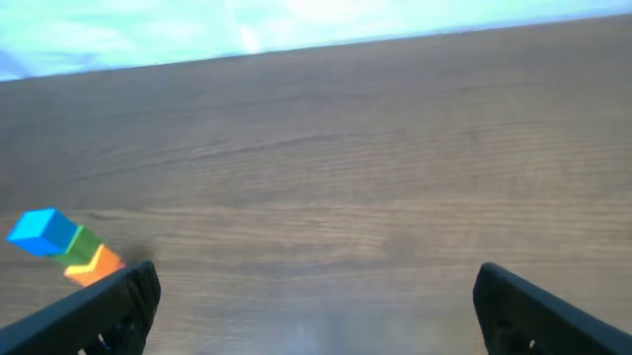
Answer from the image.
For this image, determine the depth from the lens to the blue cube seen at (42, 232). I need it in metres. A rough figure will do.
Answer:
approximately 0.29 meters
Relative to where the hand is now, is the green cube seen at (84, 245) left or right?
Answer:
left
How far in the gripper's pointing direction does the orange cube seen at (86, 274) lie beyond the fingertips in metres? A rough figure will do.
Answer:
approximately 0.14 meters
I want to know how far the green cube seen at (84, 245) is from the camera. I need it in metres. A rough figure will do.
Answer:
approximately 0.32 meters
